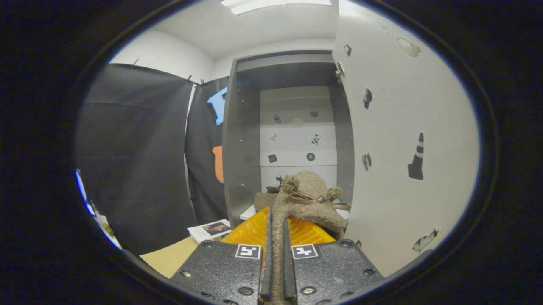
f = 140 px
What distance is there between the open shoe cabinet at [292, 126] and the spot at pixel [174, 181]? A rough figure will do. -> 0.94 m
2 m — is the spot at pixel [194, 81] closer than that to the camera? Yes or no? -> yes
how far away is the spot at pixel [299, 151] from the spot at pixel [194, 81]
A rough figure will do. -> 1.28 m
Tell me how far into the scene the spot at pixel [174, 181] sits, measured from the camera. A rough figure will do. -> 0.79 m
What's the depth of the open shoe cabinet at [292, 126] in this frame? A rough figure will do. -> 0.58 m
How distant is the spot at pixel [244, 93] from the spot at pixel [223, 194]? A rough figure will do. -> 0.74 m
